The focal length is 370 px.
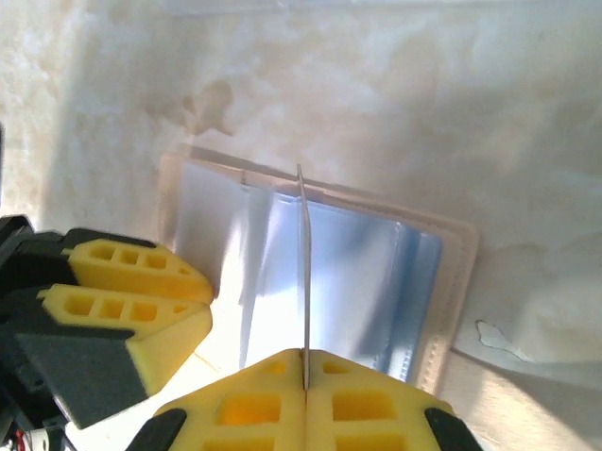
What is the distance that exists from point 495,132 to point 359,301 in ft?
0.234

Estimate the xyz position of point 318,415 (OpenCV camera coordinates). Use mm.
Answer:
(3, 32, 61)

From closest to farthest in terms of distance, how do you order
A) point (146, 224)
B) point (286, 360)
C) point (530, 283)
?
1. point (286, 360)
2. point (530, 283)
3. point (146, 224)

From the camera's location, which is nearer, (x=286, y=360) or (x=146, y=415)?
(x=286, y=360)

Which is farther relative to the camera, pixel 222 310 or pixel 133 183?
pixel 133 183

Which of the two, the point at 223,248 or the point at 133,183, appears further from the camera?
the point at 133,183

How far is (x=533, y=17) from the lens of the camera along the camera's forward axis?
0.102 meters

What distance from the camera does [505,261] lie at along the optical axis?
0.109 metres

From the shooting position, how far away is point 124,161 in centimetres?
24.0

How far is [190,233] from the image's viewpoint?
0.201 meters

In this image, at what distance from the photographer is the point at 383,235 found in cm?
13.2

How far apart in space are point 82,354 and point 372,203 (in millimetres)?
117

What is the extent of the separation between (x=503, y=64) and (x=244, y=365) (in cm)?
15.8

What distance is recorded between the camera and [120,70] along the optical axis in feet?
0.781

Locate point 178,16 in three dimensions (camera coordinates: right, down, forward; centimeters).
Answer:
(-6.6, -11.2, 19.9)

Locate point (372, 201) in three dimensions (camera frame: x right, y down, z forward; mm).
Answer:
(26, -9, 134)

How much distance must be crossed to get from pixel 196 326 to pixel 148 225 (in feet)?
0.304

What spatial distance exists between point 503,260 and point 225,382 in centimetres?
8.6

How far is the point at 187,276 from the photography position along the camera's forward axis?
17.4 centimetres

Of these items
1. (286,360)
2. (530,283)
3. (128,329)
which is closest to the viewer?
(286,360)

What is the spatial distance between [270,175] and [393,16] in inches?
3.00

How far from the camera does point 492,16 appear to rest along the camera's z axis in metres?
0.108

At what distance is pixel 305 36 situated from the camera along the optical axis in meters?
0.149
